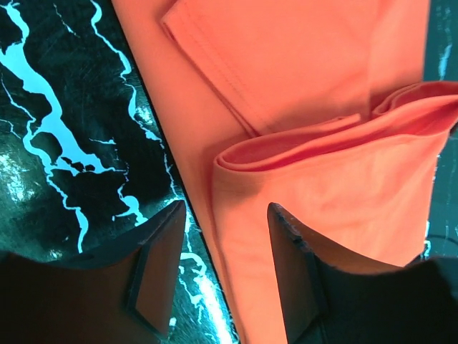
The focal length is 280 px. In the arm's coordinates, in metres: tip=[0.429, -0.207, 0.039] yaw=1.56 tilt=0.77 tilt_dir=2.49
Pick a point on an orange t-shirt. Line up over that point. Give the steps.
Orange t-shirt: at (290, 103)
Spot straight below the gripper: (211, 200)
Error right in the picture ≈ 0.055 m
Error up in the picture ≈ 0.056 m
Picture right, in the arm's axes = (cos(yaw), sin(yaw)) = (cos(1.56), sin(1.56)) = (0.011, 1.000)
Picture up, in the arm's axes = (-sin(yaw), cos(yaw)) = (-1.000, 0.011)
Move = error right · picture right + error up · picture up = 0.055 · (0.011, 1.000) + 0.056 · (-1.000, 0.011) = (-0.055, 0.056) m
Goal = tip + move = (0.429, -0.207) + (-0.055, 0.056) = (0.374, -0.151) m
Distance to move = √((-0.055)² + 0.056²) = 0.078 m
Lined up already (within 0.02 m)? 0.078 ≥ 0.02, so no
